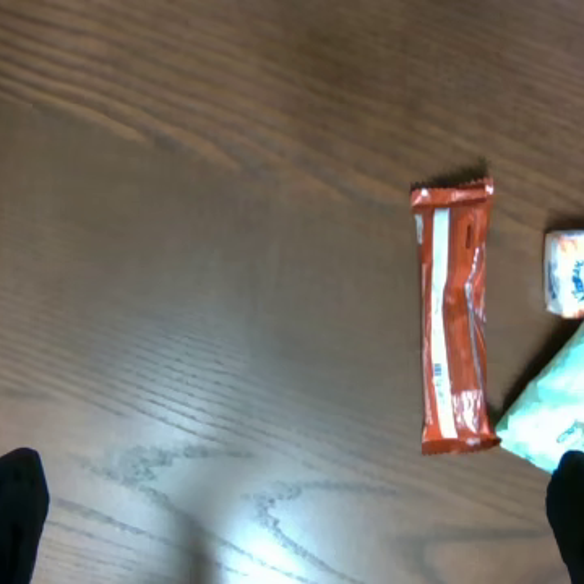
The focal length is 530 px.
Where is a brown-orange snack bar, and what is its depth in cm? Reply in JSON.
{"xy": [451, 210], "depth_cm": 34.3}
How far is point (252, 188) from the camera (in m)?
0.350
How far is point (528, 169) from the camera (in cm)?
35.3
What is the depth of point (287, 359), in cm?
36.0
